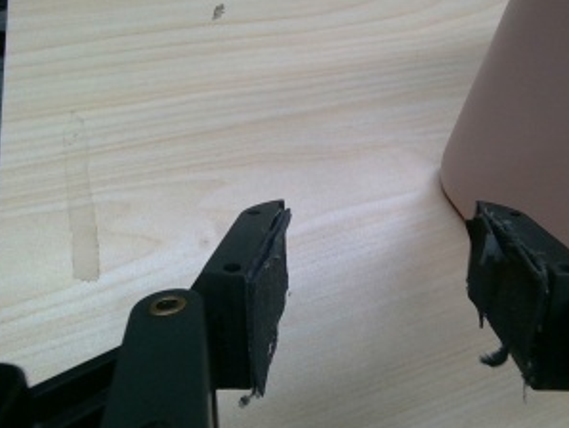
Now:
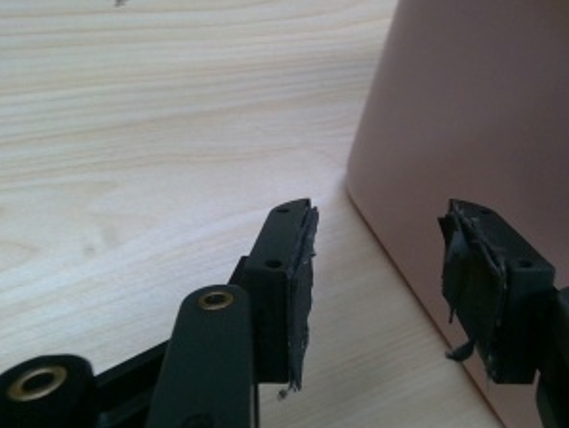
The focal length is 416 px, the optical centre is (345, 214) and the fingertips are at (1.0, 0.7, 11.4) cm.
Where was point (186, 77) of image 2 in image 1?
[280, 81]
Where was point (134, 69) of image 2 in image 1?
[233, 76]
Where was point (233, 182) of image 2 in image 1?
[330, 179]
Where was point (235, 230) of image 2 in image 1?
[335, 224]
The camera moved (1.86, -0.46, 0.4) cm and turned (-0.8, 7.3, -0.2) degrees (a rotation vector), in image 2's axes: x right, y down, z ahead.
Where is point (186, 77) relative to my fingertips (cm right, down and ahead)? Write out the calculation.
Same point in image 1: (280, 81)
Lens distortion: small
Without the rotation = (280, 81) rotated by (0.8, -7.3, 0.2) degrees = (224, 70)
Parallax in x = 224 - 186 = 38 px
Pixels from centre = 224 - 345 = -121 px
Depth = (focal length * move right - pixels from centre * move ahead) / parallax = (416 * 1.86 - (-121) * 0.4) / 38 = (773.76 - (-48.4)) / 38 = 822.16 / 38 = 21.6 cm
Right of the camera = (x - centre x) * depth / focal length = (186 - 345) * 21.6 / 416 = -8.3 cm
Down from the camera = (y - centre y) * depth / focal length = (77 - 214) * 21.6 / 416 = -7.1 cm
Offset = (right, down, depth) - fingertips = (-8.3, -7.1, 21.6) - (1.0, 0.7, 11.4) = (-9.3, -7.8, 10.2) cm
Would closing now pinch that exact spot? no
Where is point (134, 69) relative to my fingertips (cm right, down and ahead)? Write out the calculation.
Same point in image 1: (233, 76)
Lens distortion: small
Without the rotation = (233, 76) rotated by (0.8, -7.3, 0.2) degrees = (174, 63)
Parallax in x = 174 - 134 = 40 px
Pixels from centre = 174 - 345 = -171 px
Depth = (focal length * move right - pixels from centre * move ahead) / parallax = (416 * 1.86 - (-171) * 0.4) / 40 = (773.76 - (-68.4)) / 40 = 842.16 / 40 = 21.1 cm
Right of the camera = (x - centre x) * depth / focal length = (134 - 345) * 21.1 / 416 = -10.7 cm
Down from the camera = (y - centre y) * depth / focal length = (69 - 214) * 21.1 / 416 = -7.4 cm
Offset = (right, down, depth) - fingertips = (-10.7, -7.4, 21.1) - (1.0, 0.7, 11.4) = (-11.7, -8.1, 9.7) cm
Would closing now pinch that exact spot? no
